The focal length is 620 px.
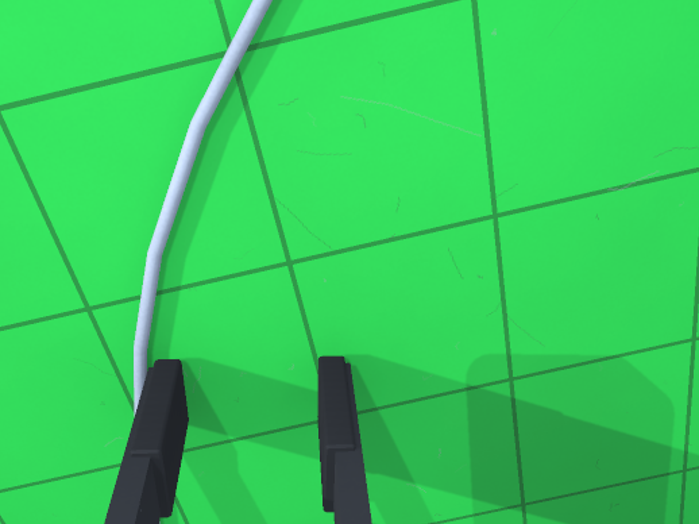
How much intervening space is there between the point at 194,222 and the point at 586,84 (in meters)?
0.088

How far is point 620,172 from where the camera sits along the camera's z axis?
141mm

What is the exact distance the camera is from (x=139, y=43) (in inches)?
4.57

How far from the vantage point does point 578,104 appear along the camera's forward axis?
132mm

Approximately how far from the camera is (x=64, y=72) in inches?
4.59

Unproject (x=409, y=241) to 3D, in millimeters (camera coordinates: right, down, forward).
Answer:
(14, -5, 143)

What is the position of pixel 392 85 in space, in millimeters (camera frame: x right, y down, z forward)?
(9, -36, 126)

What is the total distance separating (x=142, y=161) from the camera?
0.416ft

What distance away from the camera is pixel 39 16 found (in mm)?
112

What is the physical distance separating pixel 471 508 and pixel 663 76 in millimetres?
127

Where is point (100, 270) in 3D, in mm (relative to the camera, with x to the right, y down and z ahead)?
(-56, 2, 137)

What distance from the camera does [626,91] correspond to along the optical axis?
132 mm

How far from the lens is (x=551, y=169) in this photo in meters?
0.139

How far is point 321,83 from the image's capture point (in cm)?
12.4
